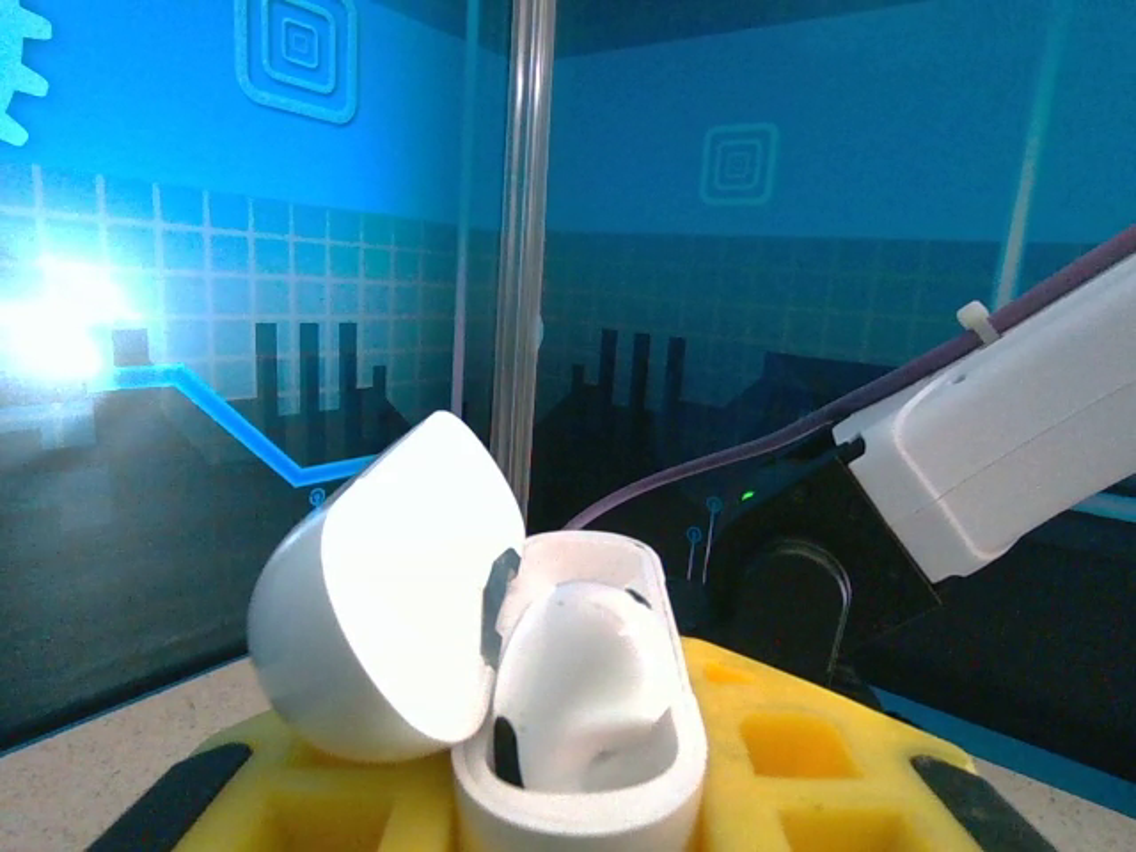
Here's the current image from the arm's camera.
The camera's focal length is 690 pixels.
Prompt: How far should the jaws open to grab the earbud, in millimeters?
Response: 19 millimetres

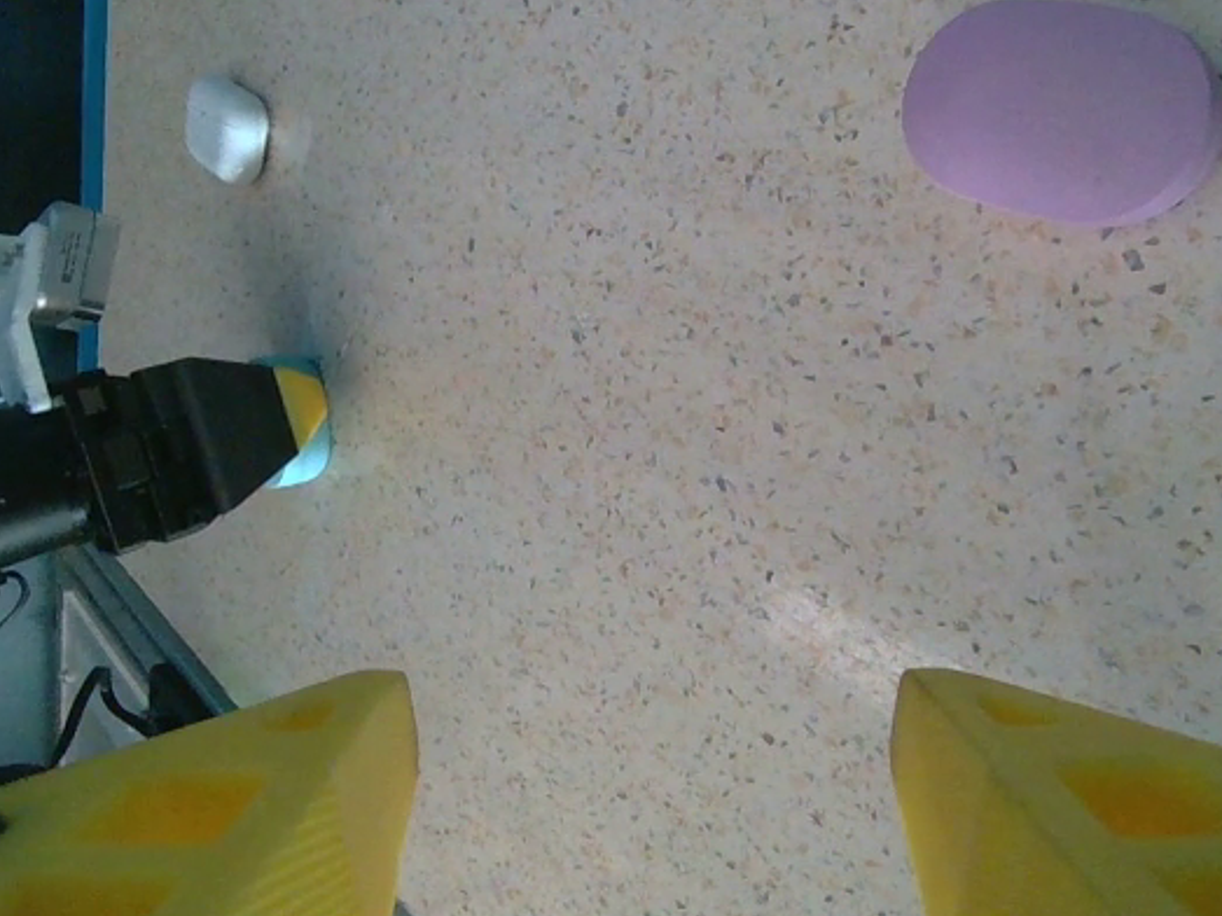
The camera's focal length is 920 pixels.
Prompt: How far should the jaws open to grab the purple oval plastic case, in millimeters?
Response: 39 millimetres

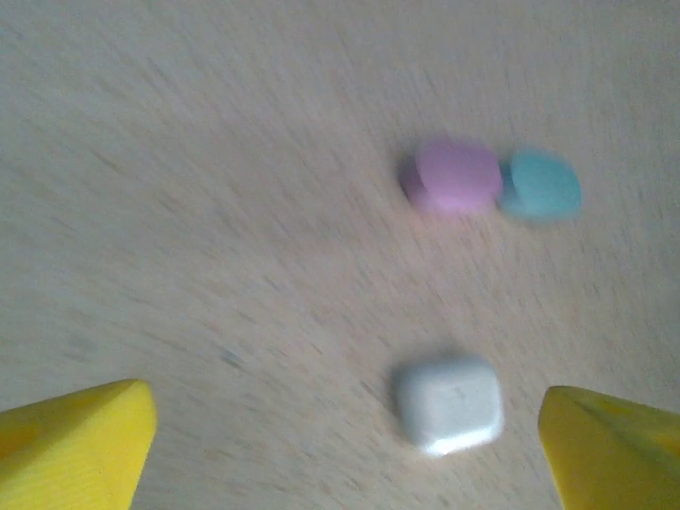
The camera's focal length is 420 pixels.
Prompt: How far should the jaws open to grab the small white case, in millimeters?
Response: 57 millimetres

